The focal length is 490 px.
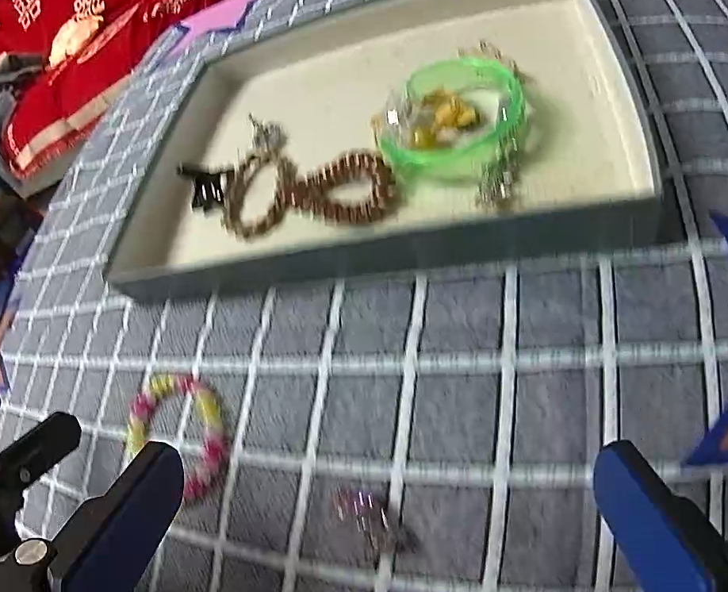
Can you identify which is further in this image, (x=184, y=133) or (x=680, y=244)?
(x=184, y=133)

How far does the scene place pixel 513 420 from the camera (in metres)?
0.167

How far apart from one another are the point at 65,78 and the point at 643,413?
1.659 metres

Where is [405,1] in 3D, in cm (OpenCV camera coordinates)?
(2.6, -20.3, 29.3)

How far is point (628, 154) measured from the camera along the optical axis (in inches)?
7.60

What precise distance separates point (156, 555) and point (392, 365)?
152mm

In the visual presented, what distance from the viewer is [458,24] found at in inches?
11.55

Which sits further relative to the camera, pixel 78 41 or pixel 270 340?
pixel 78 41

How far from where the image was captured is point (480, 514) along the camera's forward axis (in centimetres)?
15.6

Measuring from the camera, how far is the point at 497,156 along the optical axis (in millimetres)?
213

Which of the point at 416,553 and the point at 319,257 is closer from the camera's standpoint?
the point at 416,553

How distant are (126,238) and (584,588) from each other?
0.990ft

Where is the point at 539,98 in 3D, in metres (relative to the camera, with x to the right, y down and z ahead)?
(0.092, -0.105, 0.231)

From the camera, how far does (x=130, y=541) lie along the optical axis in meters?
0.077

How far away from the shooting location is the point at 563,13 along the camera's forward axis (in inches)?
10.23

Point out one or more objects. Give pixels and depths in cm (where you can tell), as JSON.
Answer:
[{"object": "green bangle", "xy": [464, 121]}, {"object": "brown bead bracelet", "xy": [262, 200]}, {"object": "small pink earring", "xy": [373, 517], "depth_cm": 17.1}, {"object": "brown coil hair tie", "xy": [353, 184]}, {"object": "cream tray", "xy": [385, 263], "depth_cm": 20.9}, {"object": "black clip", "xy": [206, 188], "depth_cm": 29.0}]

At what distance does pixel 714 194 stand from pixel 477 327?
0.402ft

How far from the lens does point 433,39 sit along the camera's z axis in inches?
11.55
